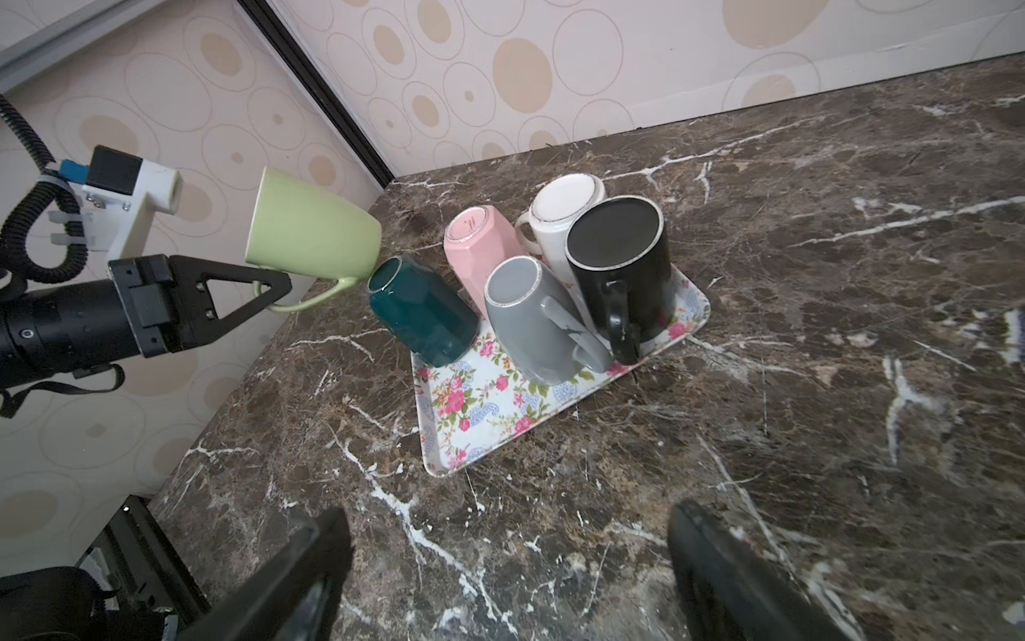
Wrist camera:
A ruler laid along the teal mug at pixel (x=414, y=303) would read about 12cm.
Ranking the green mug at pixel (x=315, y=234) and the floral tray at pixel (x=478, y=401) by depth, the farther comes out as the floral tray.
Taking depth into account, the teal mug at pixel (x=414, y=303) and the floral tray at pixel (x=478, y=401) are 11cm apart.
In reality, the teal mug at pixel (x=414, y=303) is 7cm wide.
